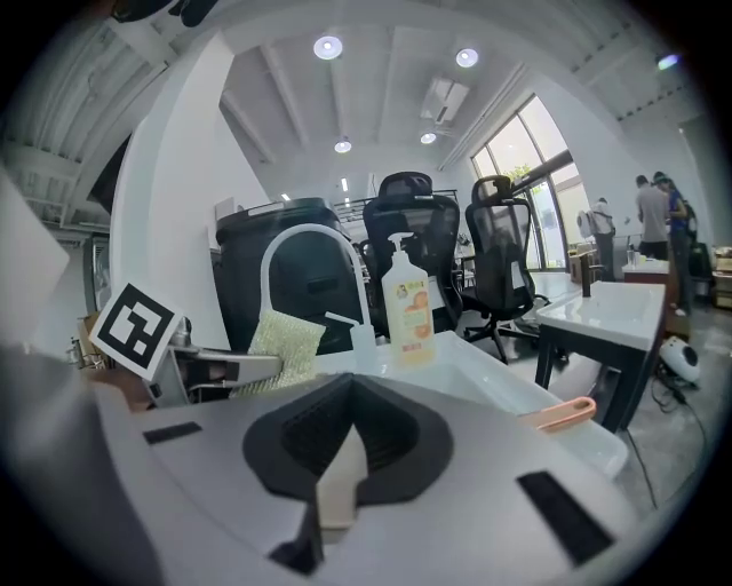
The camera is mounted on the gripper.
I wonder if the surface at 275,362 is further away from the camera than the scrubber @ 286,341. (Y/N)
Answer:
N
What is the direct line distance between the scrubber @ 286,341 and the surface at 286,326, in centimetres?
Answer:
Around 2.0 centimetres, point to point.
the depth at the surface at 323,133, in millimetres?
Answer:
3833 millimetres.
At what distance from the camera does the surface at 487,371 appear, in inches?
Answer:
Its depth is about 10.6 inches.
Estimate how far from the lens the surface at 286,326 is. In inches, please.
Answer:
Close to 8.5 inches.
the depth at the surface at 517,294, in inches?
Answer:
Roughly 32.5 inches from the viewpoint.
